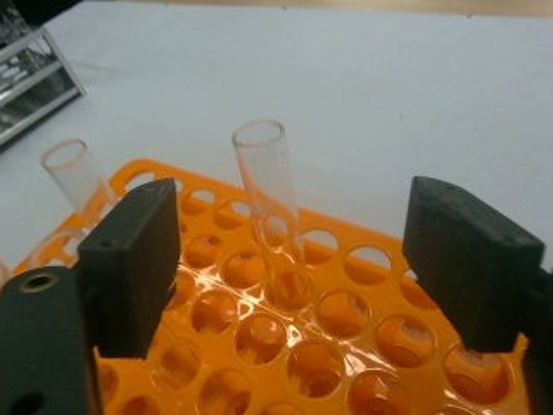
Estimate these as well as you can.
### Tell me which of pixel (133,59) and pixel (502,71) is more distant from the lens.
Farther: pixel (133,59)

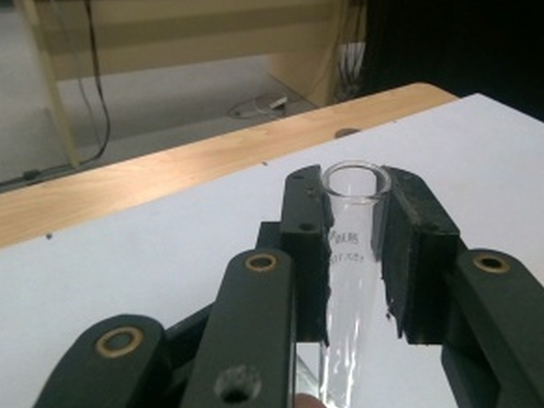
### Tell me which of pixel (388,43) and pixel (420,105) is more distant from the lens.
Farther: pixel (388,43)

